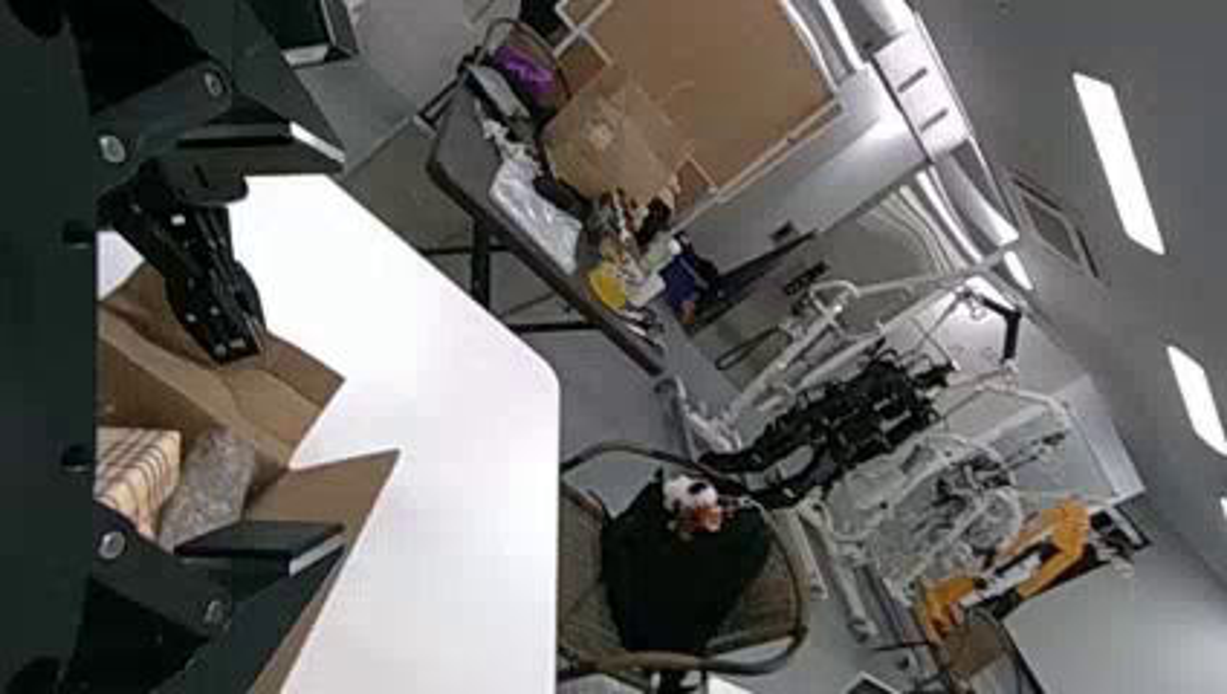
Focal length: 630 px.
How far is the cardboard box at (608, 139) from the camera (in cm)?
185.6
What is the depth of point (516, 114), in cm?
176.5
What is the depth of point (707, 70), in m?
3.338
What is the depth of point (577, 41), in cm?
317.4
